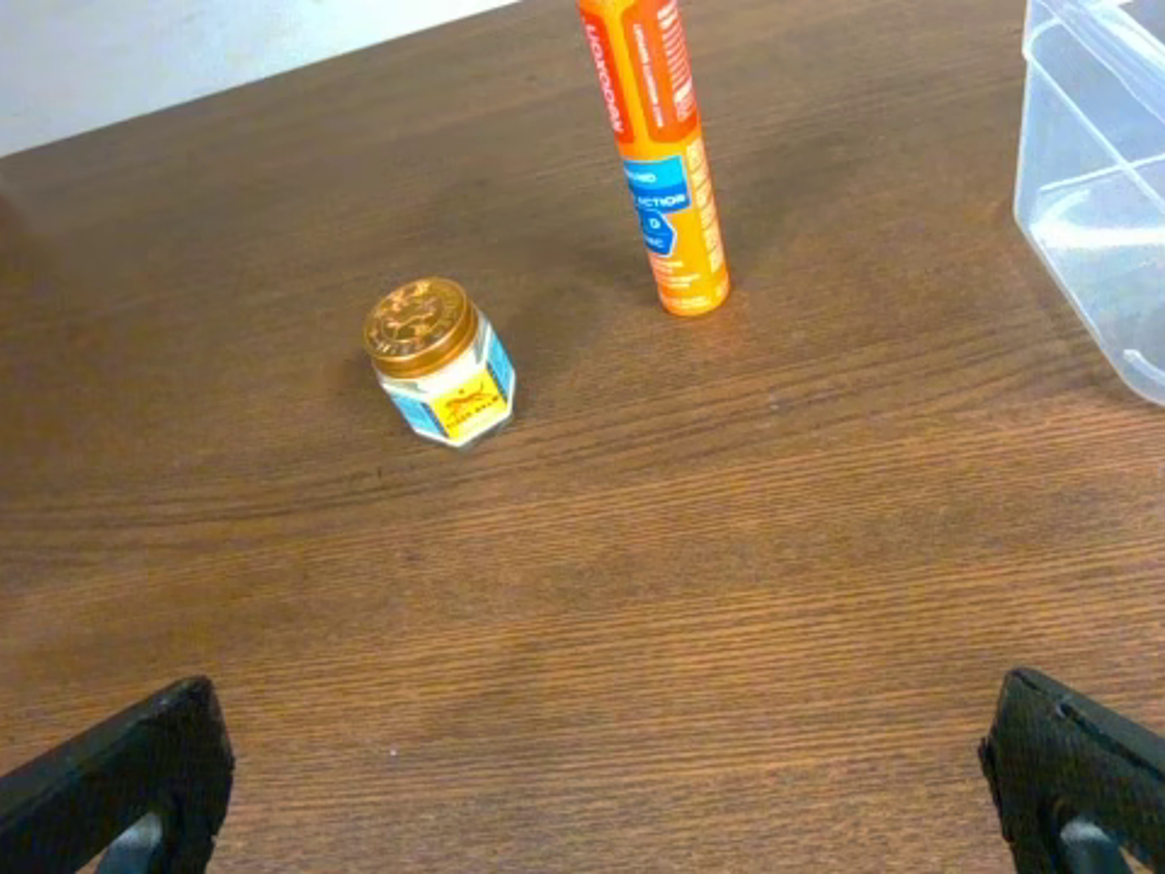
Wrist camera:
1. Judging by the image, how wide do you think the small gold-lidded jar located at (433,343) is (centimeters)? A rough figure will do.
4
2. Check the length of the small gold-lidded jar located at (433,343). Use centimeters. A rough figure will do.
6
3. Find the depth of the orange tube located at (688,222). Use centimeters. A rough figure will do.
27
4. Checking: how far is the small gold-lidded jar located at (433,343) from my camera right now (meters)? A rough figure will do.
0.26
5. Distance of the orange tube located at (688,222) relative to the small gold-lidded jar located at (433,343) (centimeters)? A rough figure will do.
10
